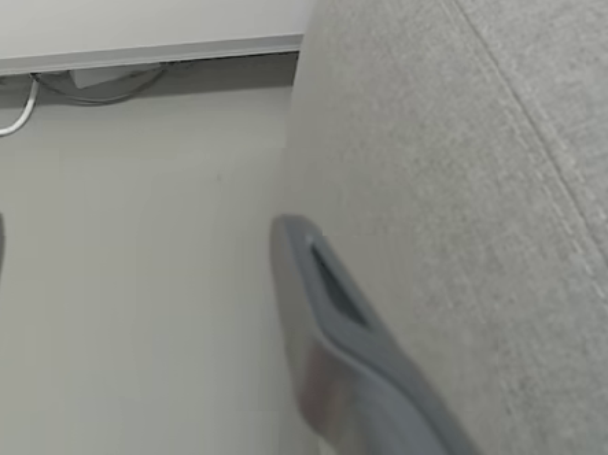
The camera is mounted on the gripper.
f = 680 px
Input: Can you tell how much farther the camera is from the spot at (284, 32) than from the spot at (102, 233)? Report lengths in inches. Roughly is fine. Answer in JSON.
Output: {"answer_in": 4}
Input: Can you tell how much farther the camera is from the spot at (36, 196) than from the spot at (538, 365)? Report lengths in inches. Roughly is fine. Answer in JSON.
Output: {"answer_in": 18}
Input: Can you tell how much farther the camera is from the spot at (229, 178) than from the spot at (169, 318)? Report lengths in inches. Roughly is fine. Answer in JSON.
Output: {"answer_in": 5}
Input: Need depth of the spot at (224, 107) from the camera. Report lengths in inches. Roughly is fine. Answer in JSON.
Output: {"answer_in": 29}
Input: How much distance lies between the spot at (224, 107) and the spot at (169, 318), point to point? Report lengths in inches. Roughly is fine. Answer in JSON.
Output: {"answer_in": 11}
